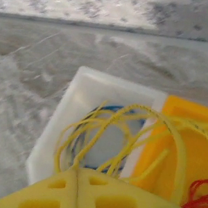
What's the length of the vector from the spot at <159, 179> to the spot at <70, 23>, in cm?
32.3 cm.

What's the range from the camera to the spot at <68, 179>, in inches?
3.3 in.

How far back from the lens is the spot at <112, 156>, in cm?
37.0 cm.

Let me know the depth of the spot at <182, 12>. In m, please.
0.383 m.

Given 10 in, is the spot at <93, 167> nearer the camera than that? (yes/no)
No.

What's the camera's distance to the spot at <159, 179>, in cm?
34.9 cm.

